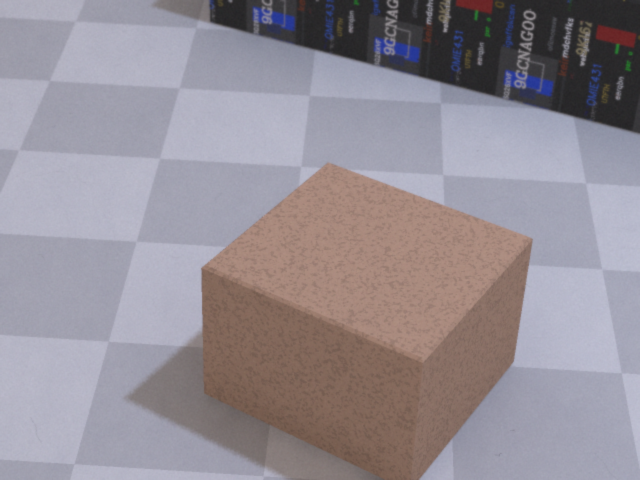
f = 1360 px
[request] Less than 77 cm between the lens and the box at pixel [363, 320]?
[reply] yes
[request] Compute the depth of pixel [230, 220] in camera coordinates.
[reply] 45.0 cm
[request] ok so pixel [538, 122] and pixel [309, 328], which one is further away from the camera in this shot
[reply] pixel [538, 122]
